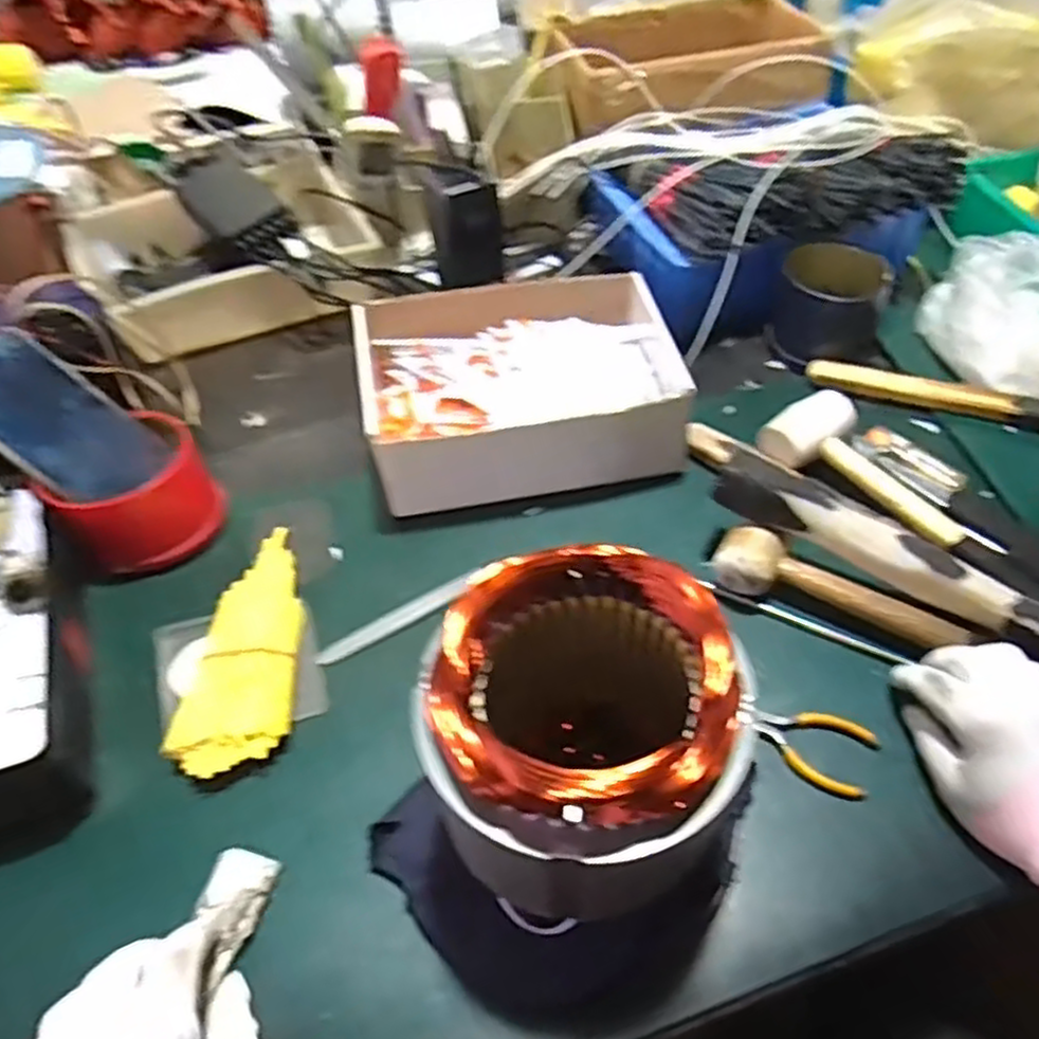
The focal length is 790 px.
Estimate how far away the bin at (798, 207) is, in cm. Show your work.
Edge pixels: (603, 255), (965, 178)
Actual size ≈ 36.0 cm
Size in the image = √((965 − 603)² + (255 − 178)²) = 370 px
Distance = focal length × actual size ÷ size in the image = 790 × 36.0 ÷ 370 = 76.9 cm
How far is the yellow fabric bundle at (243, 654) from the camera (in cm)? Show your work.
Edge pixels: (289, 532), (191, 781)
Actual size ≈ 17.8 cm
Size in the image = √((289 − 191)² + (781 − 532)²) = 268 px
Distance = focal length × actual size ÷ size in the image = 790 × 17.8 ÷ 268 = 52.5 cm
